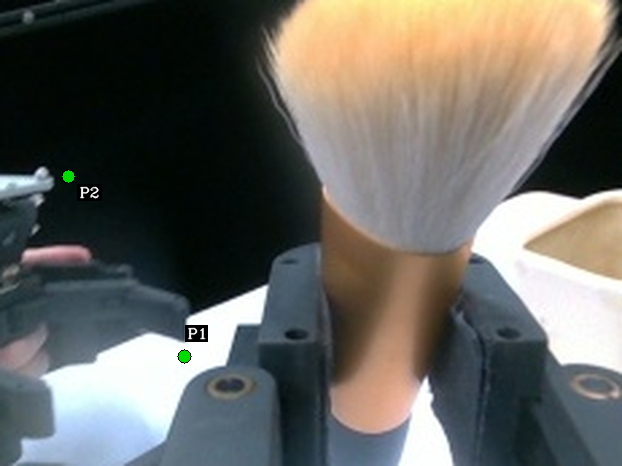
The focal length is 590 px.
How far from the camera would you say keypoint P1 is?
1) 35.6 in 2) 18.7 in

2

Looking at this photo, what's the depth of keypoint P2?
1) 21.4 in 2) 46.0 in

2

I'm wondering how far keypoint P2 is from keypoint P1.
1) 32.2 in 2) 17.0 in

1

